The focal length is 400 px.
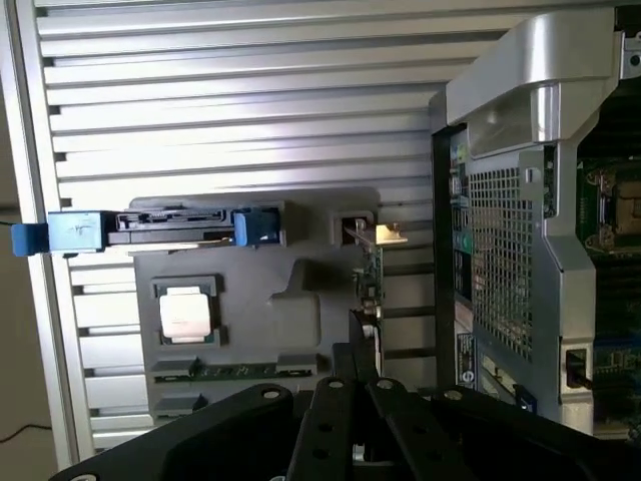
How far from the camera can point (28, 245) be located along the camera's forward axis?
0.609 feet

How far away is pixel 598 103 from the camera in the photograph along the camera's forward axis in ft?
0.59

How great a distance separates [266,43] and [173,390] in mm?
315

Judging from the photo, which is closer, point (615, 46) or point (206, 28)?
point (615, 46)

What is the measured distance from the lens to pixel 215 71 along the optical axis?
0.34 metres

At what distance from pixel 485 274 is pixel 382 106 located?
0.17 meters

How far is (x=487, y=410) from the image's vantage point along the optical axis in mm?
98

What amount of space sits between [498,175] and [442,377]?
0.20 meters

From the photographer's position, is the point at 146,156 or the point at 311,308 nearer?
the point at 311,308

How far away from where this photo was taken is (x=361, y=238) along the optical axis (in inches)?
10.57

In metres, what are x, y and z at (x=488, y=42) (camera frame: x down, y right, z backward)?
(-0.172, 0.143, -0.331)

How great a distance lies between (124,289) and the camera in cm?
35.6

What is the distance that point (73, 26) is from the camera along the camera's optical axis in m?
0.33

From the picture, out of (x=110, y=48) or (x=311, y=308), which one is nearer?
(x=311, y=308)

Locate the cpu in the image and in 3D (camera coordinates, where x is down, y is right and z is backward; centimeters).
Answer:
(185, 313), at (5.8, -11.5, -33.6)

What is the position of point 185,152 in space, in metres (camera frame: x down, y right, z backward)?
(-0.080, -0.117, -0.343)

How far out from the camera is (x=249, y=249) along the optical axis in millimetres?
345

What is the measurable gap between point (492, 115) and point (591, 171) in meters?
0.13
